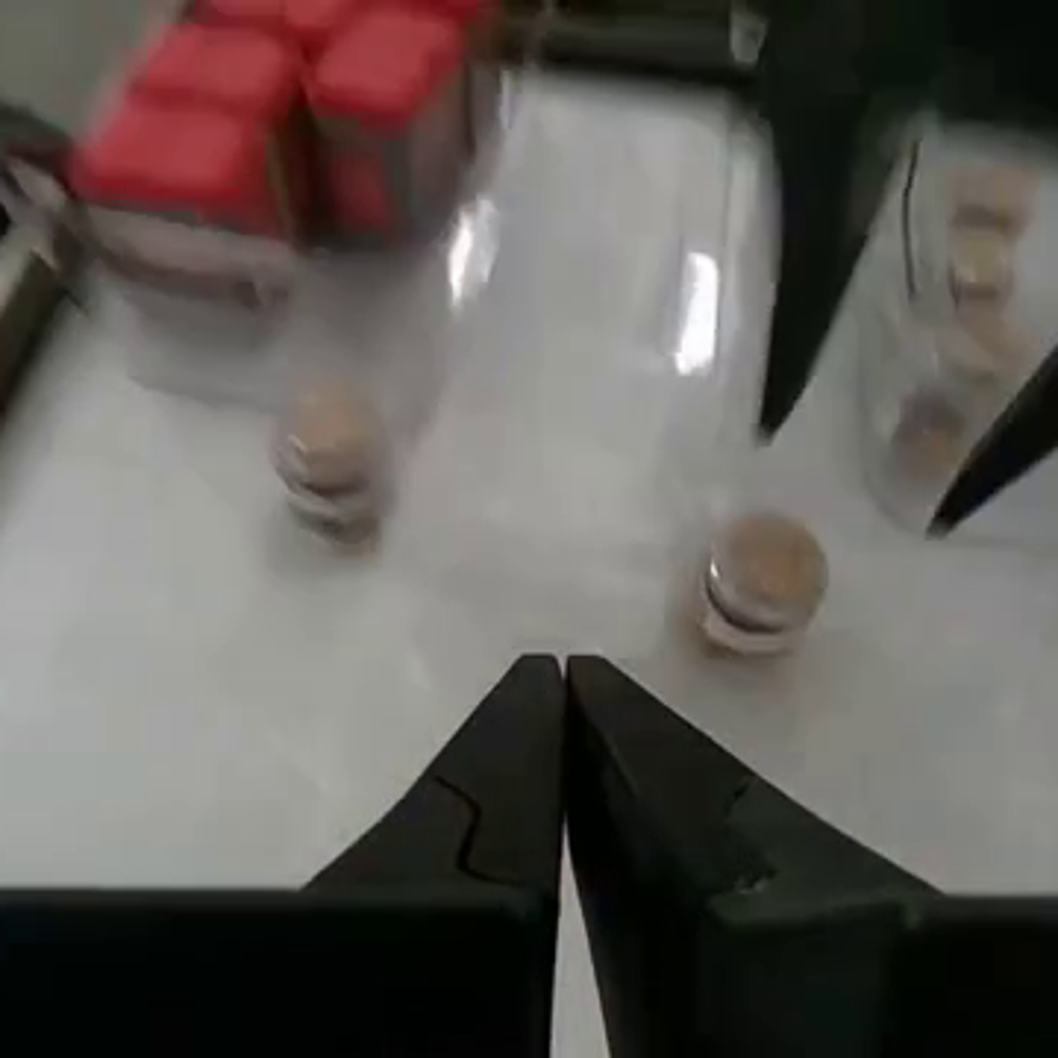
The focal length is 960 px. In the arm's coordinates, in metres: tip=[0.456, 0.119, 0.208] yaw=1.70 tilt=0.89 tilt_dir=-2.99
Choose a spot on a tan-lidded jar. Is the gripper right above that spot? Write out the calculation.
Tan-lidded jar: at (765, 568)
Where the gripper would land: (537, 956)
Error right in the image ≈ 0.078 m
Error up in the image ≈ 0.113 m
Image right, in the arm's axes = (cos(yaw), sin(yaw)) = (cos(1.70), sin(1.70)) = (-0.129, 0.992)
Image up, in the arm's axes = (-sin(yaw), cos(yaw)) = (-0.992, -0.129)
Move = error right × image right + error up × image up = 0.078 × (-0.129, 0.992) + 0.113 × (-0.992, -0.129) = (-0.122, 0.063) m
New position = tip + move = (0.456, 0.119) + (-0.122, 0.063) = (0.334, 0.182) m
Length of the move = √((-0.122)² + 0.063²) = 0.137 m
Lined up (within 0.02 m)? 0.137 ≥ 0.02, so no
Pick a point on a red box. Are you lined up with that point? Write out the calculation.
Red box: at (389, 74)
Where the gripper would land: (537, 956)
Error right in the image ≈ -0.052 m
Error up in the image ≈ 0.317 m
Image right, in the arm's axes = (cos(yaw), sin(yaw)) = (cos(1.70), sin(1.70)) = (-0.129, 0.992)
Image up, in the arm's axes = (-sin(yaw), cos(yaw)) = (-0.992, -0.129)
Move = error right × image right + error up × image up = -0.052 × (-0.129, 0.992) + 0.317 × (-0.992, -0.129) = (-0.308, -0.092) m
New position = tip + move = (0.456, 0.119) + (-0.308, -0.092) = (0.148, 0.027) m
Length of the move = √((-0.308)² + (-0.092)²) = 0.321 m
Lined up (within 0.02 m)? 0.321 ≥ 0.02, so no
